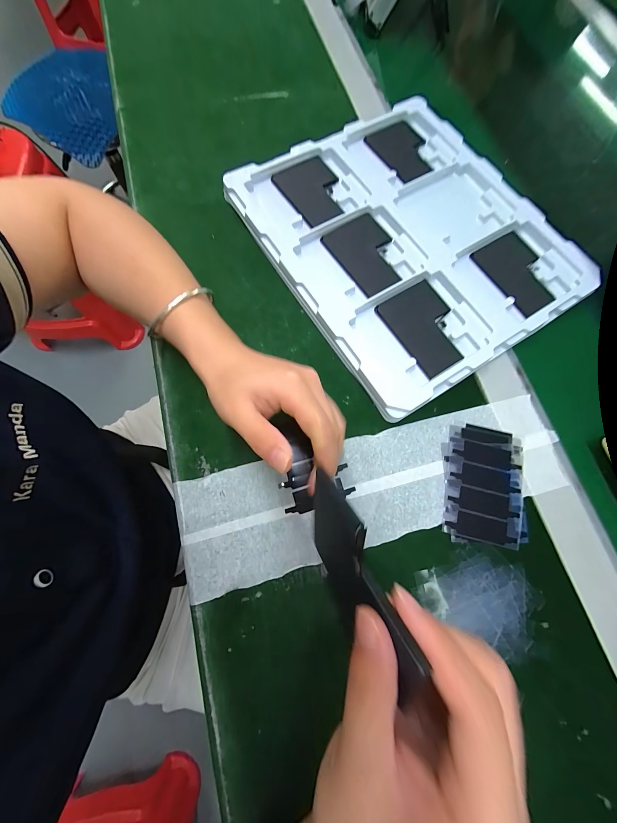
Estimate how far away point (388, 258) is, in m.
0.30
